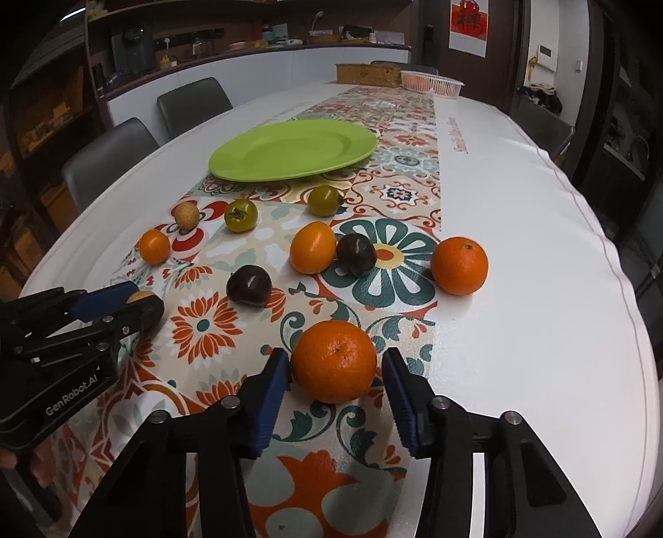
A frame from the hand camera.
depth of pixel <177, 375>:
0.13 meters.
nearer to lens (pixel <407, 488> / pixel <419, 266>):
Pixel <407, 488>.
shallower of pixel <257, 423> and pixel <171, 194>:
Pixel <257, 423>.
